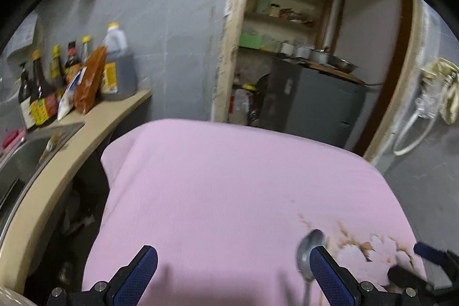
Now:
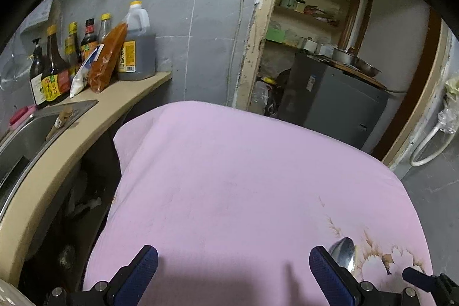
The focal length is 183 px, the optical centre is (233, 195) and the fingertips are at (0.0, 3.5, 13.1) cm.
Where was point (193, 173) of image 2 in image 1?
[172, 184]
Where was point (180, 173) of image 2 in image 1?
[160, 185]
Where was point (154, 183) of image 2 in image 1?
[137, 195]
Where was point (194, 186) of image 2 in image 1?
[173, 196]
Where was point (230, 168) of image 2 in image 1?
[205, 177]
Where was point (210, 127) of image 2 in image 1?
[184, 141]
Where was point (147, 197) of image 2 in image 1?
[133, 207]
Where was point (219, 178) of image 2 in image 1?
[196, 187]
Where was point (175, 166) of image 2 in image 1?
[155, 179]
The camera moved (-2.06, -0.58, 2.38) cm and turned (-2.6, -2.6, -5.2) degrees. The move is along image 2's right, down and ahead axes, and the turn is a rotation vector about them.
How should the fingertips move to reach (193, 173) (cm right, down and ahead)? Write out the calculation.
Same point in image 1: (172, 184)
Lens distortion: too large to triangulate
Depth ≈ 17.6 cm
Right of the camera ≈ -4.0 cm
Down from the camera ≈ -2.1 cm
From the fingertips = (right, down, depth) − fingertips = (-4.0, -2.1, 17.6) − (0.0, 3.5, 13.1) = (-4.0, -5.6, 4.5) cm
Between the fingers? no
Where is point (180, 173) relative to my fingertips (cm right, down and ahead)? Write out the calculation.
Same point in image 1: (160, 185)
Lens distortion: too large to triangulate
Depth ≈ 17.3 cm
Right of the camera ≈ -5.2 cm
Down from the camera ≈ -2.2 cm
From the fingertips = (right, down, depth) − fingertips = (-5.2, -2.2, 17.3) − (0.0, 3.5, 13.1) = (-5.2, -5.7, 4.2) cm
Between the fingers? no
